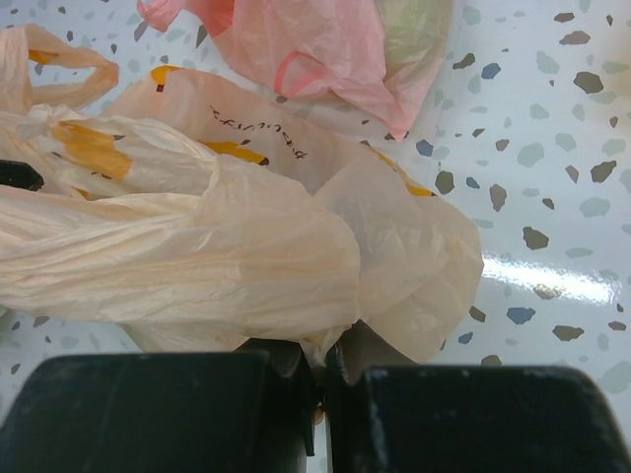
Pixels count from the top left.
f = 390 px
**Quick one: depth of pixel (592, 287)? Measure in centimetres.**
Somewhere near 26.9 cm.

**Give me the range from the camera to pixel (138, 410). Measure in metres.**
0.031 m from the camera.

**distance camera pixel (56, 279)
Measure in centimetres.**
About 10.8 cm from the camera.

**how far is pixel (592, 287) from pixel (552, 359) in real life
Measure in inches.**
Roughly 2.3 in.

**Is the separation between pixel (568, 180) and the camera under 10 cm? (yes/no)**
no

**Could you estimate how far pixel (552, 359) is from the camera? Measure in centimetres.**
Maybe 26.8 cm.

